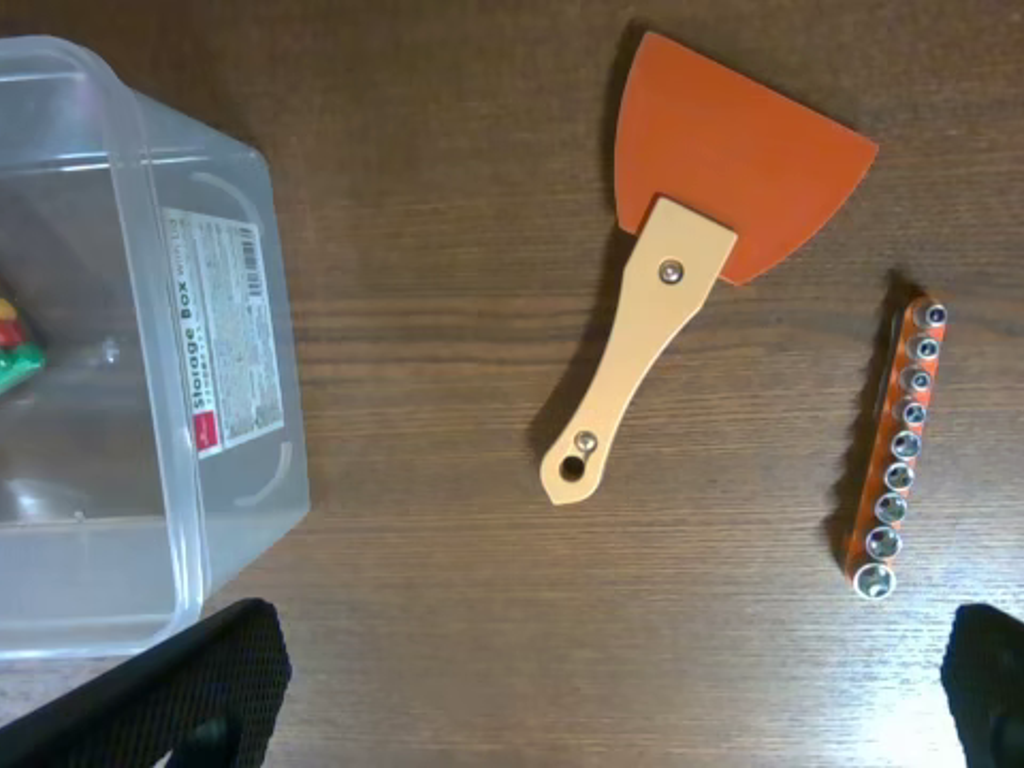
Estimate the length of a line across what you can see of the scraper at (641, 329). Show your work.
True span ≈ 18.2 cm
Opposite edges: (556, 501), (763, 87)
Apparent span = √((763 - 556)² + (501 - 87)²) = 463 px
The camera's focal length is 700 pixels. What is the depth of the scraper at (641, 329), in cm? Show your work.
Distance = focal length · true span / apparent span = 700 · 18.2 / 463 = 27.5 cm
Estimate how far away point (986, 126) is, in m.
0.270
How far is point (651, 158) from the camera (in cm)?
26.9
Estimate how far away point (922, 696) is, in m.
0.302
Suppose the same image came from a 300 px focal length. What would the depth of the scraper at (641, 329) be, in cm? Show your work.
Distance = focal length · true span / apparent span = 300 · 18.2 / 463 = 11.8 cm
